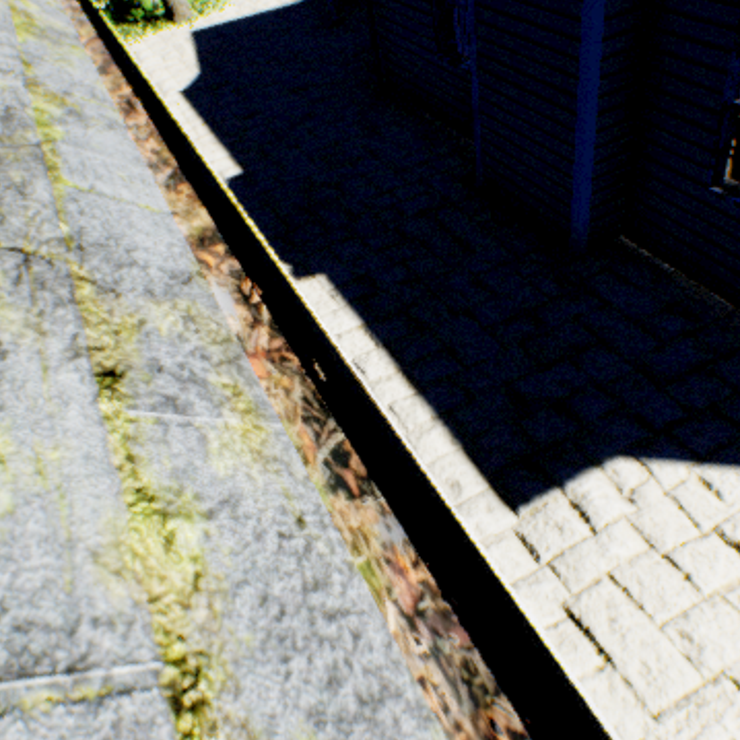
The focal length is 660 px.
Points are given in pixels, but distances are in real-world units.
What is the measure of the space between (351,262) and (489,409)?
282 centimetres

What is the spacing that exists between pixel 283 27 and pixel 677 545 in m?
14.4

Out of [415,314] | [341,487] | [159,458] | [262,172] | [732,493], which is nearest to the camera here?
[159,458]

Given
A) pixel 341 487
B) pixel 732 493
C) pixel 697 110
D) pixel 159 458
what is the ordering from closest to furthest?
pixel 159 458 < pixel 341 487 < pixel 732 493 < pixel 697 110

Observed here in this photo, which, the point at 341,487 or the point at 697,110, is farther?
the point at 697,110

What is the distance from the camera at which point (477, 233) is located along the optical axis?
303 inches

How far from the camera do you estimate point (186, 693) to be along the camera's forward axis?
2.13 feet

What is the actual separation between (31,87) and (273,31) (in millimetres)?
14407

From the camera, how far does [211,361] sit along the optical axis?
3.94 feet

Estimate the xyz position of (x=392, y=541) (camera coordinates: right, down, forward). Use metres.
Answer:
(0.04, 0.30, 1.18)

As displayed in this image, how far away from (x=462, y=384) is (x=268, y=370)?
4.54m

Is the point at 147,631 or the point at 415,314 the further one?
the point at 415,314

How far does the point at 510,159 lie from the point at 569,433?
146 inches

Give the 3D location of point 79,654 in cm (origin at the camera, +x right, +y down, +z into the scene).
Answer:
(-27, 27, 64)

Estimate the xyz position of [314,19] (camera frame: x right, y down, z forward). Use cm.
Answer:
(-123, -805, 1510)

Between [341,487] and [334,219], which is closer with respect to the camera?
[341,487]

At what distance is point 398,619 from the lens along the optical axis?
3.51 feet

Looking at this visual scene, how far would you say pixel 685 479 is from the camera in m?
4.87

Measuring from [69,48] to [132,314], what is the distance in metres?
2.28

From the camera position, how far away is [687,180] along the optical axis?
6016 mm

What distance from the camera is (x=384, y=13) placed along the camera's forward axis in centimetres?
1033

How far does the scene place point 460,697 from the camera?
969 millimetres

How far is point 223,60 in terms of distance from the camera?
13849mm
